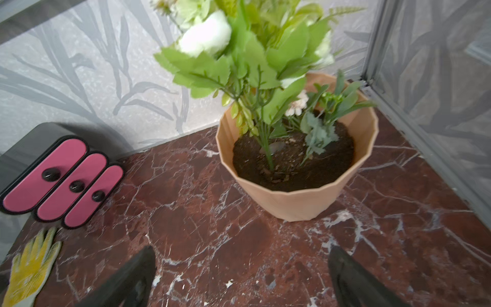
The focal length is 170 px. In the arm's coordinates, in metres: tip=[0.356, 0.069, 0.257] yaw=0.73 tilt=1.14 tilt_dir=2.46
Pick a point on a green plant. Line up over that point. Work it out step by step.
Green plant: pixel (316, 134)
Spot straight below the gripper: (288, 281)
Gap right in the image ≈ 0.074 m
Gap up in the image ≈ 0.137 m
Image right, in the arm's axes = (cos(yaw), sin(yaw)) = (cos(0.73), sin(0.73)) = (0.745, 0.667)
Image up, in the arm's axes = (-sin(yaw), cos(yaw)) = (-0.667, 0.745)
Move = gap right × image right + gap up × image up = 0.074 × (0.745, 0.667) + 0.137 × (-0.667, 0.745) = (-0.036, 0.151) m
New position = tip + move = (0.356, 0.069) + (-0.036, 0.151) = (0.320, 0.220) m
Distance to move = √((-0.036)² + 0.151²) = 0.155 m
Lined up already (within 0.02 m)? 0.155 ≥ 0.02, so no
